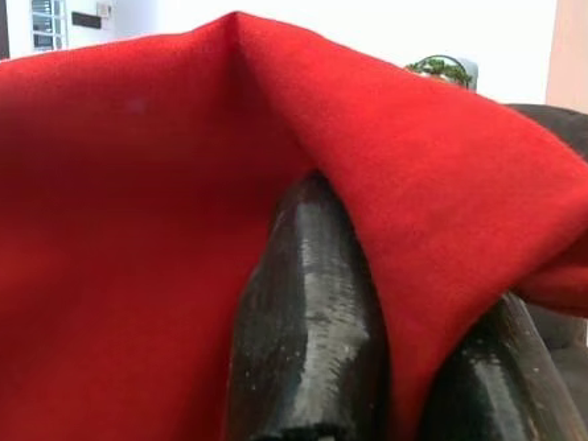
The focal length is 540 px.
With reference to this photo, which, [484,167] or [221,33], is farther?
[221,33]

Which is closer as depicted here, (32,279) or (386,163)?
(386,163)

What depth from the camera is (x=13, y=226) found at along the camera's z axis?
0.085m

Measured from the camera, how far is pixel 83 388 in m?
0.079

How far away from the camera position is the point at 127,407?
0.078m

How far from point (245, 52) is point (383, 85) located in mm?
24

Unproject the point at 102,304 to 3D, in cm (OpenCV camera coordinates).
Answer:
(-3.0, 1.3, 8.5)

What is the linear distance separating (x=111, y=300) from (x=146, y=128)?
0.028 m

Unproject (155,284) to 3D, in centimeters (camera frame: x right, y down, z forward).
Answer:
(-2.3, 1.0, 8.7)

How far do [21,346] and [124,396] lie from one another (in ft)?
0.060

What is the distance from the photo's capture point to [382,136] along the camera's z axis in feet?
0.206

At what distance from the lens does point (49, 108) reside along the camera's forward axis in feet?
0.262

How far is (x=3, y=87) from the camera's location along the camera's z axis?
7.8 cm

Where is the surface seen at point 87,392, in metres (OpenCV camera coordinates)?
(-0.030, 0.025, 0.079)

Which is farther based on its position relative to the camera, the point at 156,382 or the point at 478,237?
the point at 156,382

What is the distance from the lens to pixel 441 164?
5.8 cm

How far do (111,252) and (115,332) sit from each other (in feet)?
0.043

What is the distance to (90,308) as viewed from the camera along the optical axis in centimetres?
8.4

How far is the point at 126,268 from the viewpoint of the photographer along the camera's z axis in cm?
8.7
